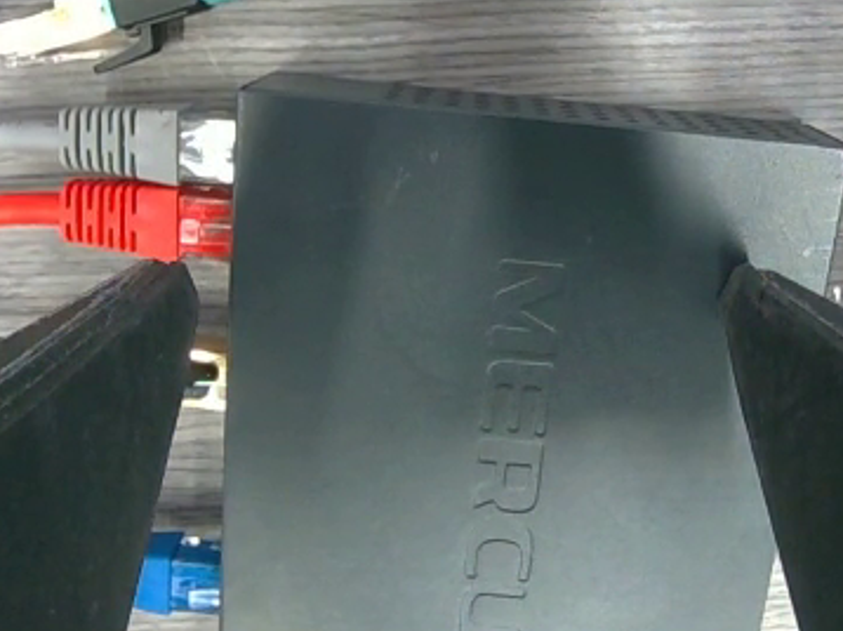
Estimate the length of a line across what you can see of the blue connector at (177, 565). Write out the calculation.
True size ≈ 1.4 cm
Opposite edges: (177, 533), (177, 610)
Apparent size = 610 − 533 = 77 px
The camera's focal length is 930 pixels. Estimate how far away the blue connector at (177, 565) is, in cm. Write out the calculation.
Depth = focal length × true size ÷ apparent size = 930 × 1.4 ÷ 77 = 16.9 cm
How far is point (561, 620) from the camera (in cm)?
16.5
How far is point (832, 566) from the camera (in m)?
0.108
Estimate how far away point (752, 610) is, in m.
0.165
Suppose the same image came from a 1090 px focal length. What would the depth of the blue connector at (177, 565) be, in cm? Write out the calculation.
Depth = focal length × true size ÷ apparent size = 1090 × 1.4 ÷ 77 = 19.8 cm
